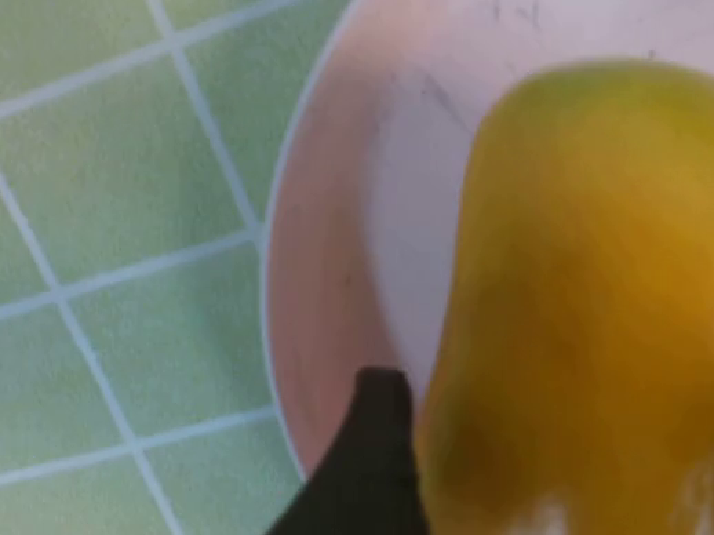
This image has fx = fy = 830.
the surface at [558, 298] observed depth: 11.4cm
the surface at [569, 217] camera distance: 11.5cm
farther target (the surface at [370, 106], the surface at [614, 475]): the surface at [370, 106]
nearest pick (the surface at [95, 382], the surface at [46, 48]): the surface at [46, 48]
